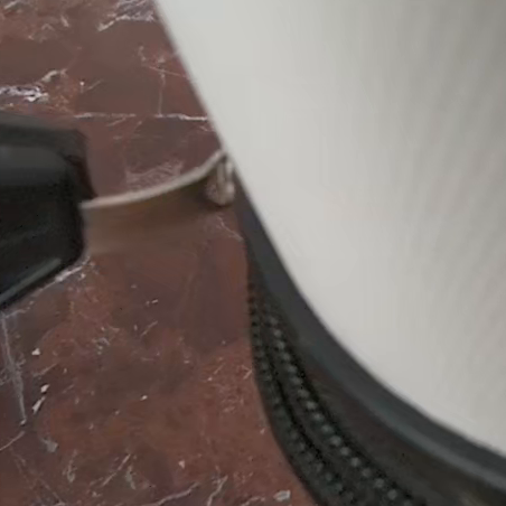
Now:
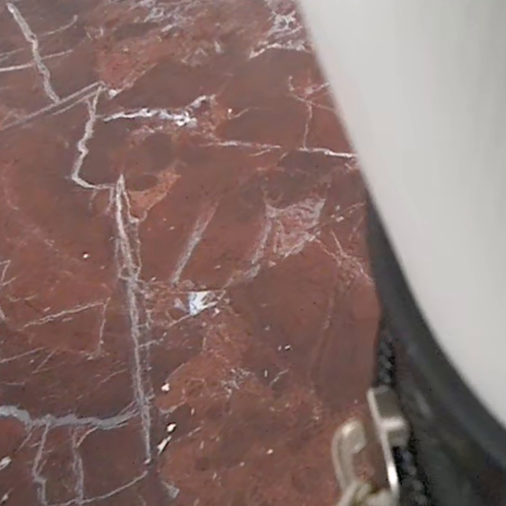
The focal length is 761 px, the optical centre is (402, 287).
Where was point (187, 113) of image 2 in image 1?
[38, 89]
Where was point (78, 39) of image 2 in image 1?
out of view
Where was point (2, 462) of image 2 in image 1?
out of view
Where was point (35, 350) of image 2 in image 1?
out of view
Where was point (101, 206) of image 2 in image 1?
out of view
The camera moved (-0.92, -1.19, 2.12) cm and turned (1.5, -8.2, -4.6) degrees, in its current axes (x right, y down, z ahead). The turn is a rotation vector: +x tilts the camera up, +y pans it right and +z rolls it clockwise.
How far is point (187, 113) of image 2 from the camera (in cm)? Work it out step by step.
Same point in image 1: (38, 89)
Lens distortion: small, but non-square pixels can throw off triangulation
Depth by eye ≈ 34.2 cm
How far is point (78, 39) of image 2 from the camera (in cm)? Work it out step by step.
Same point in image 1: out of view, so can't triangulate
Depth by eye ≈ 41.9 cm
